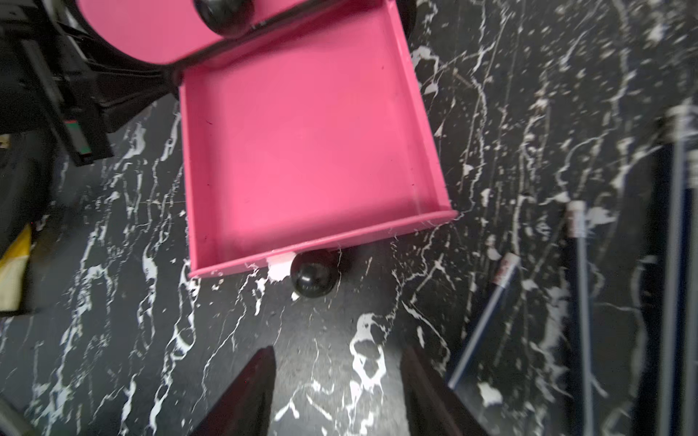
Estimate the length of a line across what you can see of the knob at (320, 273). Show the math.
True size ≈ 3.2 cm
Edges: (290, 274), (340, 273)
Size in the image = √((340 − 290)² + (274 − 273)²) = 50 px
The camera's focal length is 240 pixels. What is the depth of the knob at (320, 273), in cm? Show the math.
Depth = focal length × true size ÷ size in the image = 240 × 3.2 ÷ 50 = 15.4 cm
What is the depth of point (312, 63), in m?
0.203
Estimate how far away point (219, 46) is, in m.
0.171
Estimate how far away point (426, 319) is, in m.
0.153
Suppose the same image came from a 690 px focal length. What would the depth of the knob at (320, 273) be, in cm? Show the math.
Depth = focal length × true size ÷ size in the image = 690 × 3.2 ÷ 50 = 44.2 cm
